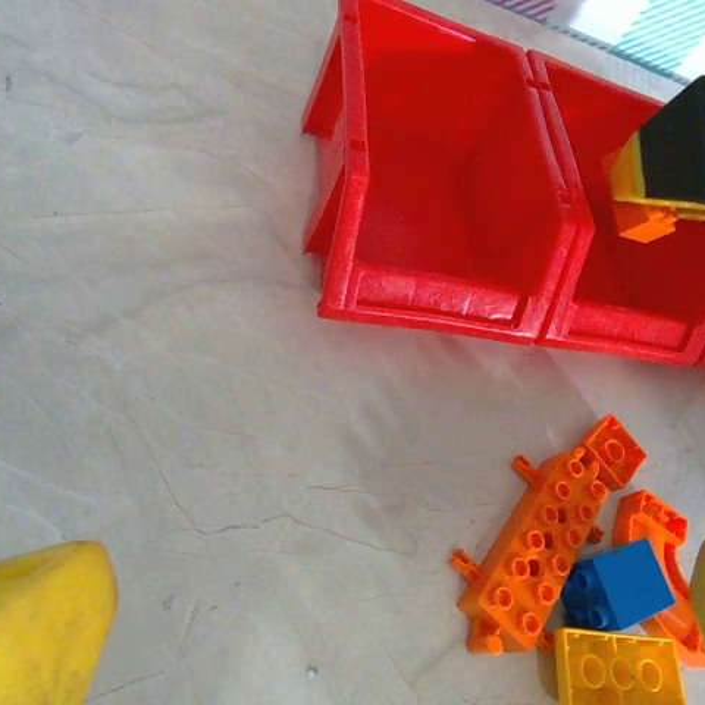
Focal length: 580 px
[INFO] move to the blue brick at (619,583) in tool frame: right 10.0 centimetres, down 13.4 centimetres, forward 11.9 centimetres
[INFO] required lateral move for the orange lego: right
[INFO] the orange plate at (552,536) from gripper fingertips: 20.1 centimetres
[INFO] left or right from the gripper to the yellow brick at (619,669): right
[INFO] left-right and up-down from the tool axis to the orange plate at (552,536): right 7.4 centimetres, down 12.5 centimetres
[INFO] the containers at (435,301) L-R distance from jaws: right 1.9 centimetres
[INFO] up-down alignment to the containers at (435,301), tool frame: down 2.9 centimetres
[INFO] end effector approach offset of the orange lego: 24.3 centimetres
